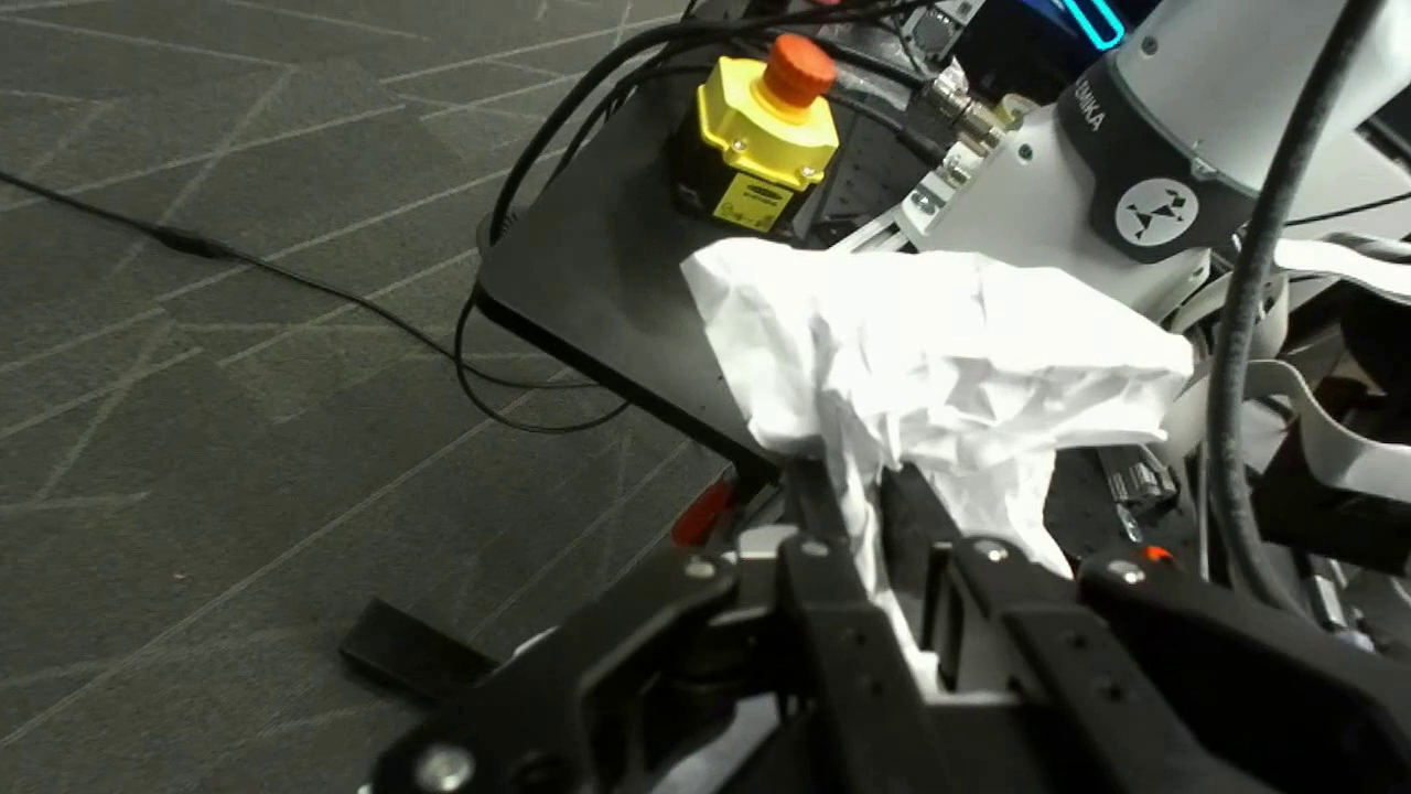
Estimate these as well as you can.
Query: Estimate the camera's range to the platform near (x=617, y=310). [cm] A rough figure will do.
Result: 42 centimeters
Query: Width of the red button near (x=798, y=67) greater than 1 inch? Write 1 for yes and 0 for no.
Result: 1
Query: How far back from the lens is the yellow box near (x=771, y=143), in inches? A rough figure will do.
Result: 18 inches
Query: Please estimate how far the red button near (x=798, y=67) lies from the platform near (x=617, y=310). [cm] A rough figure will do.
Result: 17 centimeters
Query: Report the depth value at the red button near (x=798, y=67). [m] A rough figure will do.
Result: 0.44 meters
